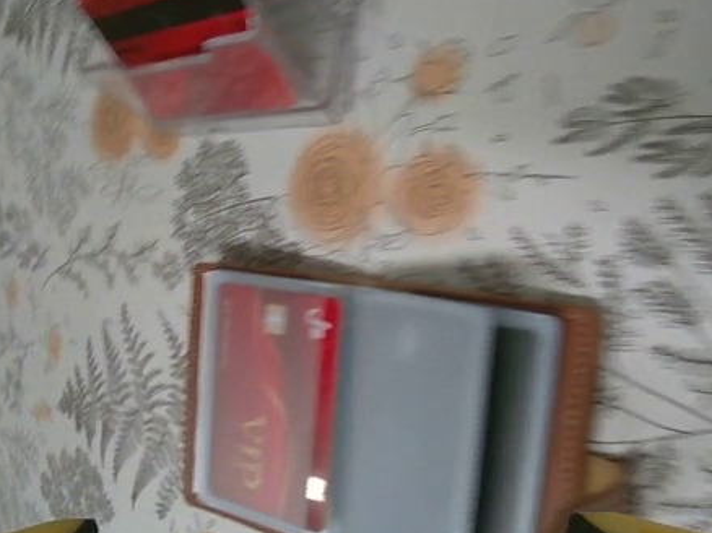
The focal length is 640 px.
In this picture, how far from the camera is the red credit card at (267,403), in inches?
Roughly 9.1in.
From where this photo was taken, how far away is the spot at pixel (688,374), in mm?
Roughly 164mm.
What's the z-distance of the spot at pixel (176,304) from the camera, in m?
Roughly 0.287m.
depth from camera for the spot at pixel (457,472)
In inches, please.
Roughly 6.9in.
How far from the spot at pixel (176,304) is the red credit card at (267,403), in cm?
Roughly 8.1cm.
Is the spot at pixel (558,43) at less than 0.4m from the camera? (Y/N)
Y.
